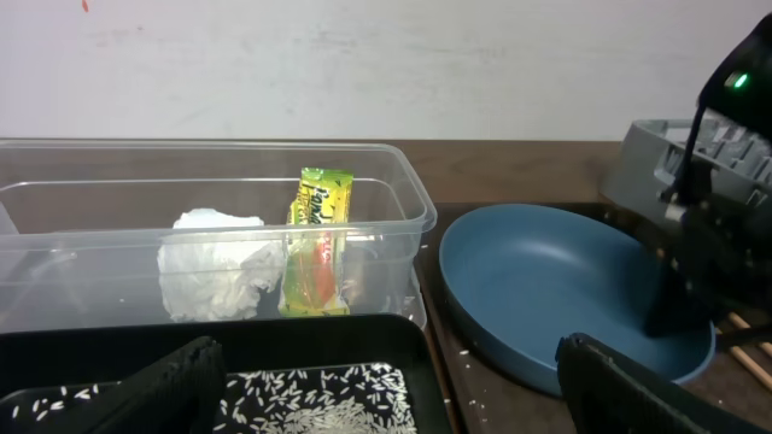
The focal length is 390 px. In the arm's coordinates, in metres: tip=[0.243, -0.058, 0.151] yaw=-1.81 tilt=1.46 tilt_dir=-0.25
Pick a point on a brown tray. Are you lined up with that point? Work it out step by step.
Brown tray: pixel (499, 408)
Where the gripper would land if lowered straight down: below the picture
Error right in the picture ≈ 0.092 m
Error up in the picture ≈ 0.086 m
Picture right, in the arm's axes = (cos(yaw), sin(yaw)) = (cos(-1.81), sin(-1.81)) = (-0.237, -0.972)
Picture up, in the arm's axes = (-sin(yaw), cos(yaw)) = (0.972, -0.237)
Move = error right * picture right + error up * picture up = 0.092 * (-0.237, -0.972) + 0.086 * (0.972, -0.237) = (0.062, -0.110) m
New position = tip + move = (0.243, -0.058) + (0.062, -0.110) = (0.305, -0.168) m
Length of the move = sqrt(0.062^2 + (-0.110)^2) = 0.126 m
Lined up (within 0.02 m)? 0.126 >= 0.02, so no
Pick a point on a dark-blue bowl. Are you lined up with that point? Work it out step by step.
Dark-blue bowl: pixel (550, 276)
Where the gripper would land if lowered straight down: below the picture
Error right in the picture ≈ 0.169 m
Error up in the picture ≈ 0.218 m
Picture right, in the arm's axes = (cos(yaw), sin(yaw)) = (cos(-1.81), sin(-1.81)) = (-0.237, -0.972)
Picture up, in the arm's axes = (-sin(yaw), cos(yaw)) = (0.972, -0.237)
Move = error right * picture right + error up * picture up = 0.169 * (-0.237, -0.972) + 0.218 * (0.972, -0.237) = (0.172, -0.216) m
New position = tip + move = (0.243, -0.058) + (0.172, -0.216) = (0.415, -0.274) m
Length of the move = sqrt(0.172^2 + (-0.216)^2) = 0.276 m
Lined up (within 0.02 m)? 0.276 >= 0.02, so no
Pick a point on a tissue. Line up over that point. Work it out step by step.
Tissue: pixel (215, 276)
Where the gripper would land if lowered straight down: below the picture
Error right in the picture ≈ -0.096 m
Error up in the picture ≈ 0.121 m
Picture right, in the arm's axes = (cos(yaw), sin(yaw)) = (cos(-1.81), sin(-1.81)) = (-0.237, -0.972)
Picture up, in the arm's axes = (-sin(yaw), cos(yaw)) = (0.972, -0.237)
Move = error right * picture right + error up * picture up = -0.096 * (-0.237, -0.972) + 0.121 * (0.972, -0.237) = (0.140, 0.065) m
New position = tip + move = (0.243, -0.058) + (0.140, 0.065) = (0.383, 0.007) m
Length of the move = sqrt(0.140^2 + 0.065^2) = 0.154 m
Already lined up (within 0.02 m)? 0.154 >= 0.02, so no
